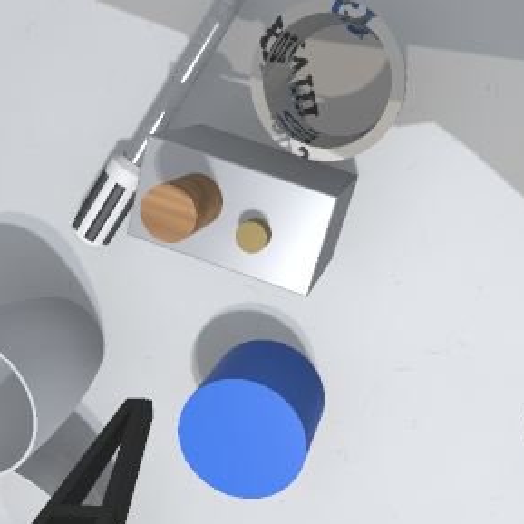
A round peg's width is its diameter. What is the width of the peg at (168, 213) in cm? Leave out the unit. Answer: 1.9
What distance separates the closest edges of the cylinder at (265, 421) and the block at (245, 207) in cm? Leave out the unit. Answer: 4.5
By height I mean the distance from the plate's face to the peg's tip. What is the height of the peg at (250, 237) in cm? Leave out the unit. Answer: 0.7
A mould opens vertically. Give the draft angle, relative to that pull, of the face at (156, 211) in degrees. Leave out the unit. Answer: 90
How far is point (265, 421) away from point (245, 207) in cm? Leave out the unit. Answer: 8.9
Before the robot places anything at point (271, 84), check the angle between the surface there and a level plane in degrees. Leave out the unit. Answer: 87
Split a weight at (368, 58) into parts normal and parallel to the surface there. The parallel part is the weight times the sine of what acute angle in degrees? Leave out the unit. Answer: 0
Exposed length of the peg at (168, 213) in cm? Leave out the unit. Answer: 2.7
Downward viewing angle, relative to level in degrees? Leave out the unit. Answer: 69
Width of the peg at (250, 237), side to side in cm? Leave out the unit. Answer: 1.1
